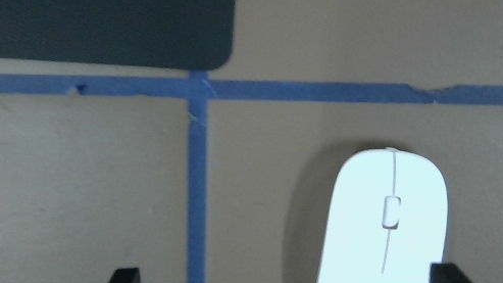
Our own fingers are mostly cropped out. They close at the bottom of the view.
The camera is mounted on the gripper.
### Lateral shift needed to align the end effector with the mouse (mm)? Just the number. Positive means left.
-52

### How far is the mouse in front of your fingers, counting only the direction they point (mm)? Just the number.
65

